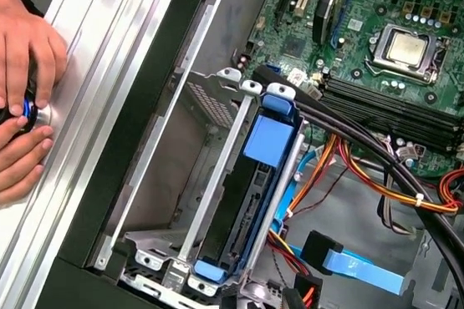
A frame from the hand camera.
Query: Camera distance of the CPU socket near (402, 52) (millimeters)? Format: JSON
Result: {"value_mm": 331}
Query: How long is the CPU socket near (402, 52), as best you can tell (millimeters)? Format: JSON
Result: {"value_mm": 72}
